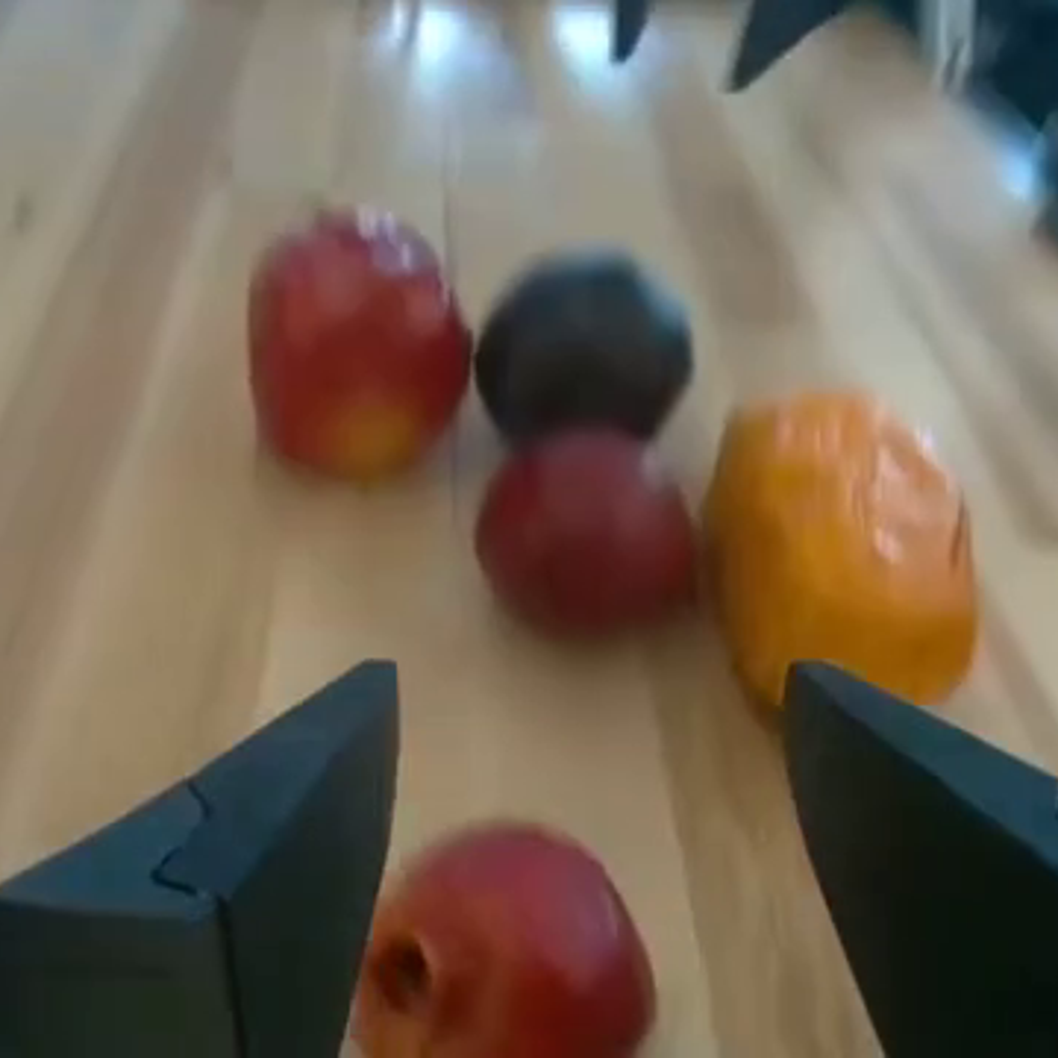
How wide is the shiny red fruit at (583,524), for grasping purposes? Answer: 4.7 cm
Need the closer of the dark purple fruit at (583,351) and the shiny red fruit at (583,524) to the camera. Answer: the shiny red fruit
